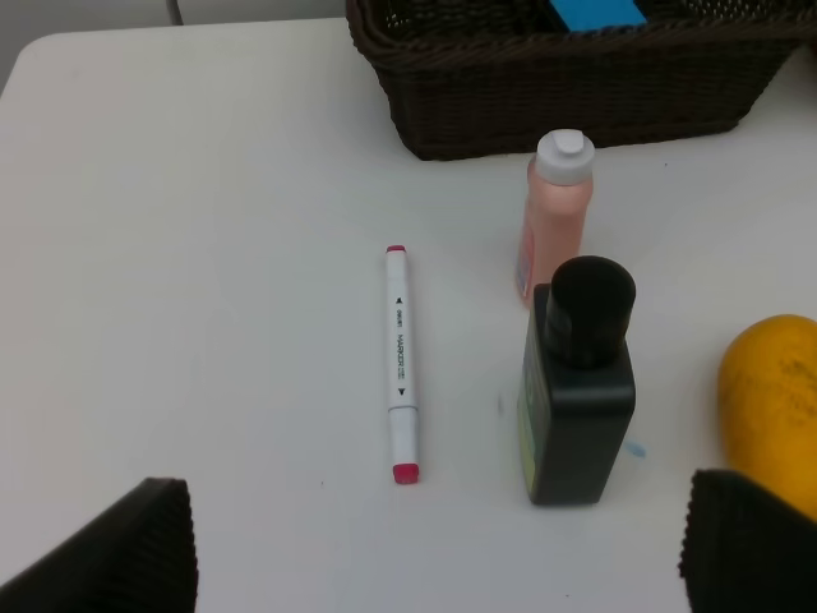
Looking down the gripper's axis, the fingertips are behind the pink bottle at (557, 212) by 0.274 meters.
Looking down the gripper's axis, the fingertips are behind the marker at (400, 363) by 0.270 meters.
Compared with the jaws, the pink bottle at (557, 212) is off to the right.
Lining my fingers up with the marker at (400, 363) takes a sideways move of 0.010 meters to the left.
